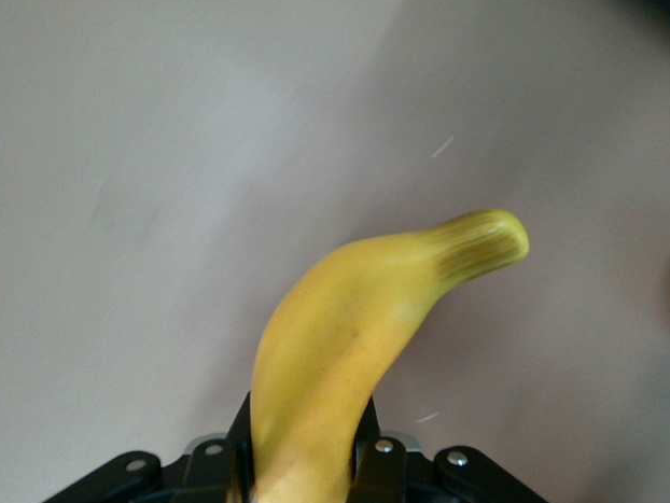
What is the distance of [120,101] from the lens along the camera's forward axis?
7.51 inches

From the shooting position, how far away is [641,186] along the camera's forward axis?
0.215 metres

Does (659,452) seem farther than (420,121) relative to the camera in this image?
Yes

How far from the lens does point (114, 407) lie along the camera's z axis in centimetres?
20.8

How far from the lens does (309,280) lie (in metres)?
0.131

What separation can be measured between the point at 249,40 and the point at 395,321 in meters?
0.148

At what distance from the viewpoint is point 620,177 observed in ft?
0.700

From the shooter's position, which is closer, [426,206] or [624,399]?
[426,206]

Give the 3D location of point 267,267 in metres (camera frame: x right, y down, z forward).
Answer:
(-0.033, 0.008, 0.205)

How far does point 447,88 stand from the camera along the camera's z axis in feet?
0.660

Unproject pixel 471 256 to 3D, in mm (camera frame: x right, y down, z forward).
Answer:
(45, 2, 136)

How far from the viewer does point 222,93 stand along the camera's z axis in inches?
7.62

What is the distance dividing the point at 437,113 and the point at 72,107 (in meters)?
0.170

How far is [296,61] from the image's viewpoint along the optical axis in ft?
0.638

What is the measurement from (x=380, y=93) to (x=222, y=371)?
157mm

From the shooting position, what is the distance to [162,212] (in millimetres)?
198

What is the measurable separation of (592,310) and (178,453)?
0.758 ft

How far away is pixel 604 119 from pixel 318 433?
0.675ft

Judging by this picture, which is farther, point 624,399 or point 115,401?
point 624,399

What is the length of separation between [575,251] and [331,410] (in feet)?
0.548

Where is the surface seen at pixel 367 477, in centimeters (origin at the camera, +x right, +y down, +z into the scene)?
(0.8, 5.3, 9.7)
